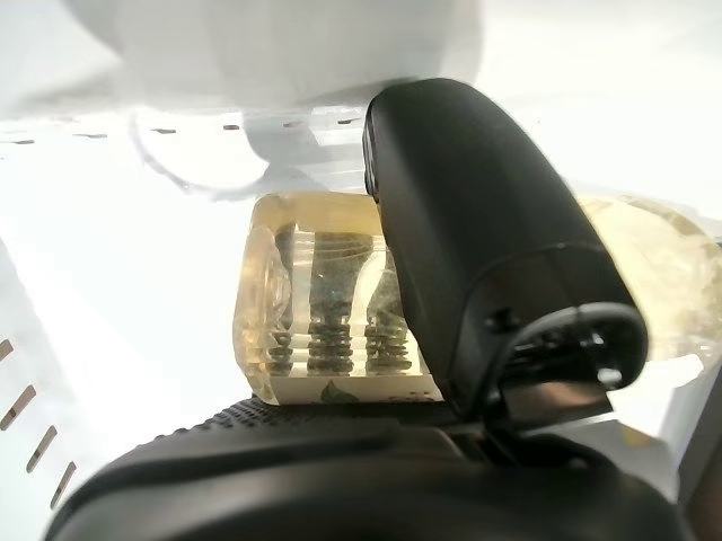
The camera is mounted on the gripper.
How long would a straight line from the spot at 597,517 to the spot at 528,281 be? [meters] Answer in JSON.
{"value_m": 0.030}
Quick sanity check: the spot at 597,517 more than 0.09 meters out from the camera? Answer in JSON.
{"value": false}
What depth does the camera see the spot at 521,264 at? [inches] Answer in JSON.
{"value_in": 1.9}
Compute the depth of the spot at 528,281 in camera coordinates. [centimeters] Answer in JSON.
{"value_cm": 4.6}
